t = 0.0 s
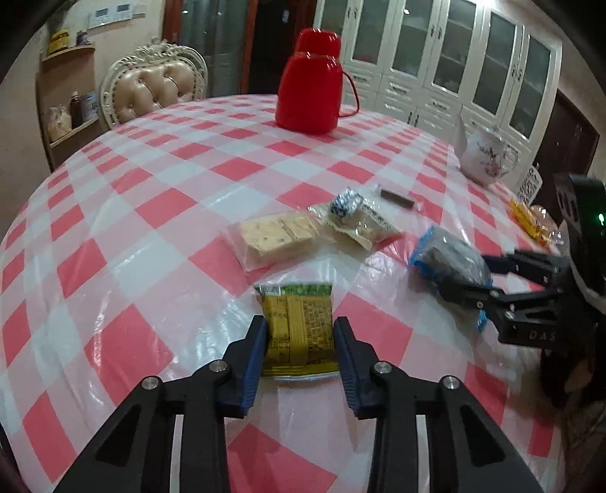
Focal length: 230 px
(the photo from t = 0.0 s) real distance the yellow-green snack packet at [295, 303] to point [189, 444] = 9.7 centimetres
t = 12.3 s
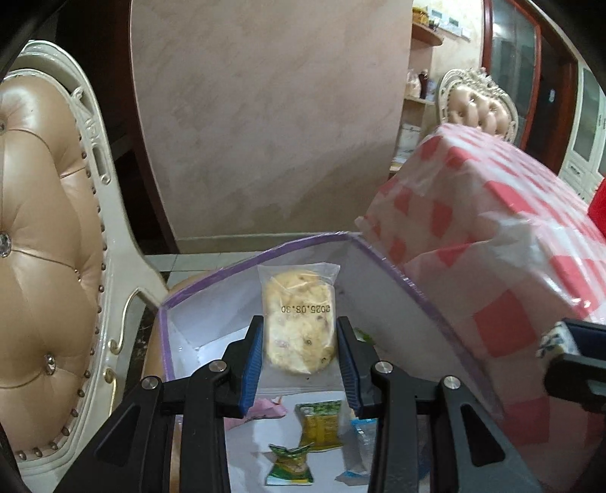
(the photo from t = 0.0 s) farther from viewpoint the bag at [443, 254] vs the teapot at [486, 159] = the teapot
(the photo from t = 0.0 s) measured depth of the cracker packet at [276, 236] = 17.7 centimetres
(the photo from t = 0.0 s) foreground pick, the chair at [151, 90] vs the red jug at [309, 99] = the red jug
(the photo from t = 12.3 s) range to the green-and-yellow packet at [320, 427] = 21.4 centimetres
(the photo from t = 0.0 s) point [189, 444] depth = 4.1 centimetres
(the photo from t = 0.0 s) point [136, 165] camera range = 27.3 centimetres
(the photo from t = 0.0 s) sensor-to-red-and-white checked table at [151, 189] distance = 23.1 centimetres
